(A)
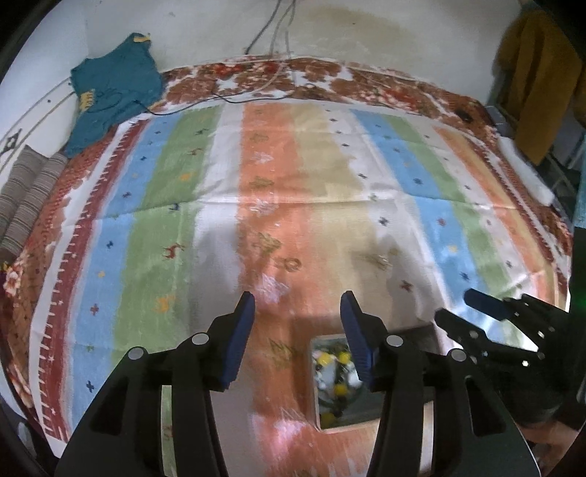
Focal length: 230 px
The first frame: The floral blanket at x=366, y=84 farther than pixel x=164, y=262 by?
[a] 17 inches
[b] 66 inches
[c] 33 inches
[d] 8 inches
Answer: a
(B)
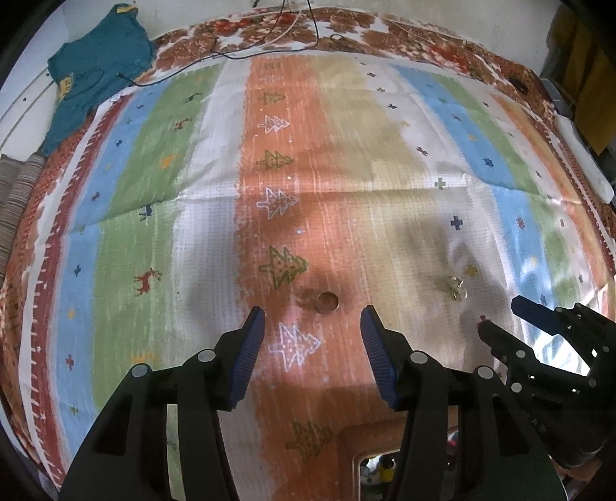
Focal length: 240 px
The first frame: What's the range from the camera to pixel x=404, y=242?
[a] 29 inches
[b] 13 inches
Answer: b
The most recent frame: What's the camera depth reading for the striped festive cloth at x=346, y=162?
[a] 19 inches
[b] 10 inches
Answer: b
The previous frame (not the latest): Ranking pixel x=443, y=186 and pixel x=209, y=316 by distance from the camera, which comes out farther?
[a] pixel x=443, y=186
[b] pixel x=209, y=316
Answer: a
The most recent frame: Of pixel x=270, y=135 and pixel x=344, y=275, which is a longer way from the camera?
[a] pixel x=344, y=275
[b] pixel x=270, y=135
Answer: b
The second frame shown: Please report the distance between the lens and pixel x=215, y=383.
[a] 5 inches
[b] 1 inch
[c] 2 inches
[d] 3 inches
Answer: d
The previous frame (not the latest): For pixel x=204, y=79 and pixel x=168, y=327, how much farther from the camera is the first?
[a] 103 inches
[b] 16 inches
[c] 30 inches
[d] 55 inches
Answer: b
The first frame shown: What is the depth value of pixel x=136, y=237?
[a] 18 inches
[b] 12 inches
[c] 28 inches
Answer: b
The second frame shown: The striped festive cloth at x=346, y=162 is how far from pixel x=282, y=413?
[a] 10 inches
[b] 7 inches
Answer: a
